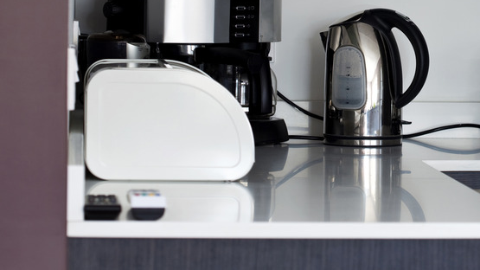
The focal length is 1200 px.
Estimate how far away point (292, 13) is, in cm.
237.2
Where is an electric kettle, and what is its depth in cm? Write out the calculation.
Position in the image: (368, 78)
Edges: (355, 145), (382, 9)
Size in pixels = sqrt((382 - 355)^2 + (145 - 9)^2) = 139 px
Real size: about 25.0 cm
Depth = focal length * real size / size in pixels = 1200 * 25.0 / 139 = 215.8 cm
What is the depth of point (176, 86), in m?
1.61
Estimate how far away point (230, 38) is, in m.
2.09
